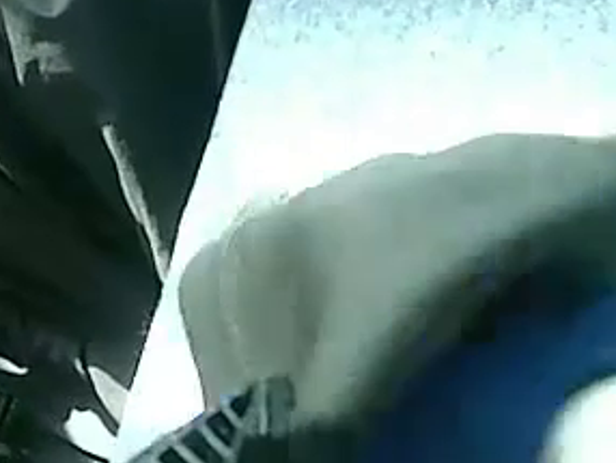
The spot at (31, 91) is how far from the camera?
488 millimetres, roughly.
Seen from the camera, which is farther off, the spot at (384, 13) or the spot at (26, 33)?
The spot at (26, 33) is the more distant one.
dist the spot at (76, 57) to the spot at (453, 33)?
I get 191 millimetres.
Give the depth of the spot at (186, 153) relative to the camera.
The camera is 495 millimetres from the spot at (186, 153).
